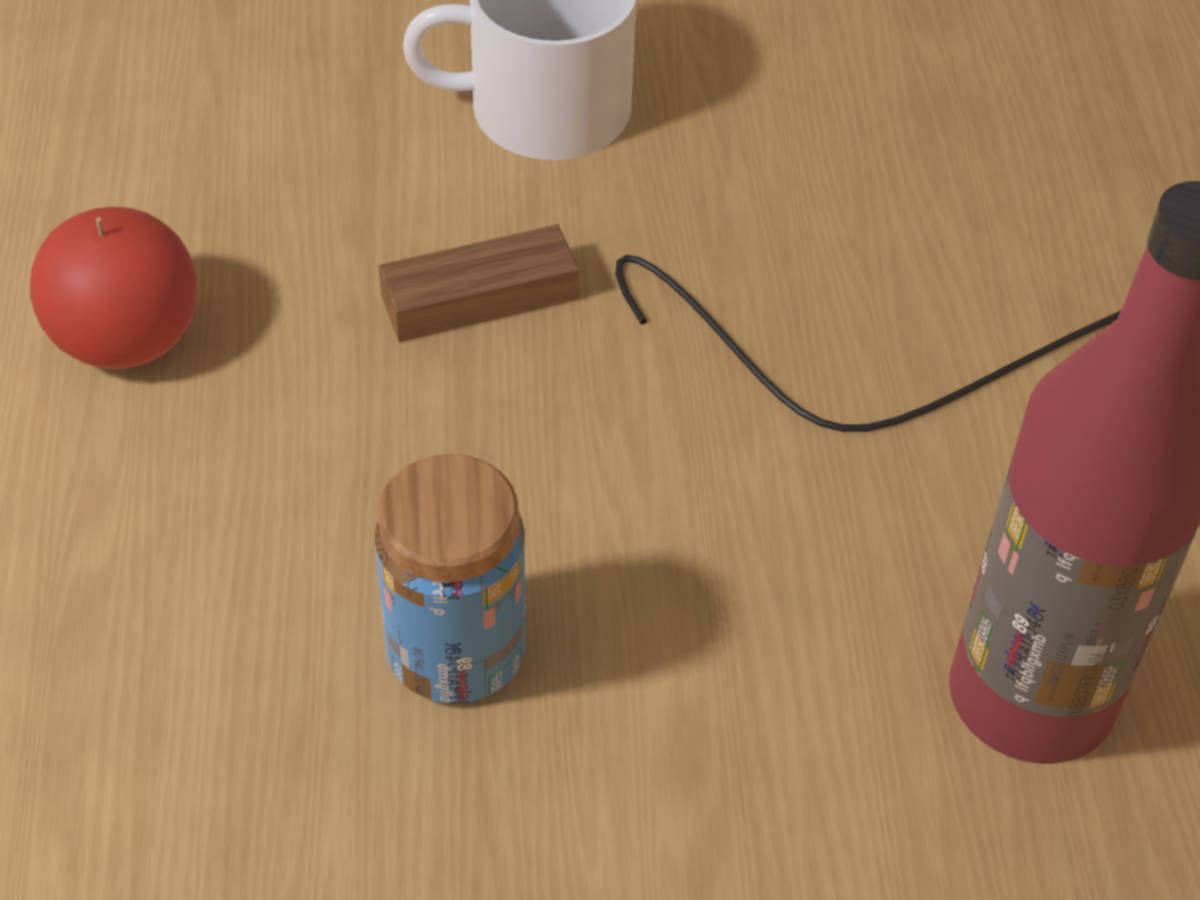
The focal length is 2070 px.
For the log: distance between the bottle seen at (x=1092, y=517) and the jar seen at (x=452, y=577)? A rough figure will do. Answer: 10 in.
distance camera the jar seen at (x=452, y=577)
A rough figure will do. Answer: 33 in.
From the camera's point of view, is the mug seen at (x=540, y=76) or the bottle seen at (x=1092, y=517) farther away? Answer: The mug.
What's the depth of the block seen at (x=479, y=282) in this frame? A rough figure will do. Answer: 41 in.
